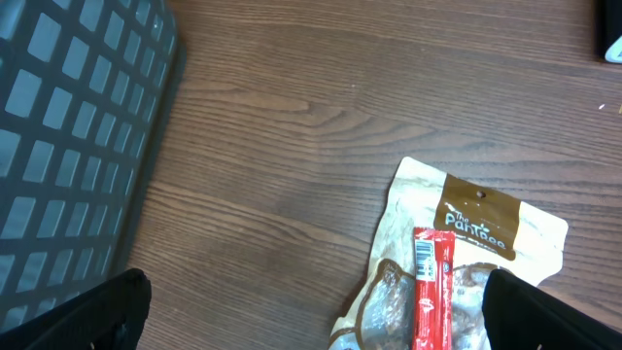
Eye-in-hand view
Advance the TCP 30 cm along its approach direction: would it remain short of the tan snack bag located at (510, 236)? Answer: Nope
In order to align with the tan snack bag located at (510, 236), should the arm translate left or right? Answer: Right
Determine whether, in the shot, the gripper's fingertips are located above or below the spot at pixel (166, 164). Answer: Below
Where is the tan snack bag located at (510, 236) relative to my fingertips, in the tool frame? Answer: 17.1 cm to the right; 9.4 cm down; 15.0 cm forward
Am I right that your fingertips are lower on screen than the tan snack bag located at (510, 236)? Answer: Yep
